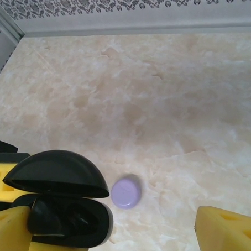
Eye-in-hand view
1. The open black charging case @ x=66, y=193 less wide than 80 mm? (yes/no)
yes
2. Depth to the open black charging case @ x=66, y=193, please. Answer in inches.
4.0
